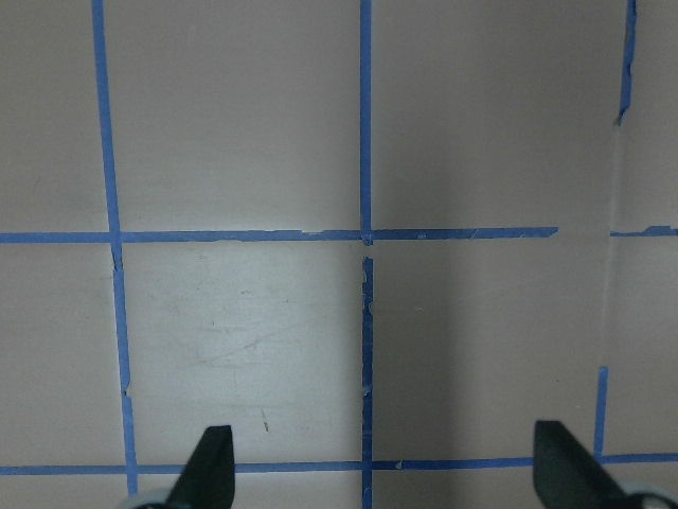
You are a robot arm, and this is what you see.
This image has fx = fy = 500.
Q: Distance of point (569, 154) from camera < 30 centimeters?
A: No
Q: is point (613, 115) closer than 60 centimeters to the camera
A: Yes
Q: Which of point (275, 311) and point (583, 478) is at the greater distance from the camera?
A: The farther one is point (275, 311).
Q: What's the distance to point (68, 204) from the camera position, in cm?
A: The camera is 46.4 centimeters from point (68, 204).
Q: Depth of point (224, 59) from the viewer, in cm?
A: Somewhere near 44.4 centimeters.
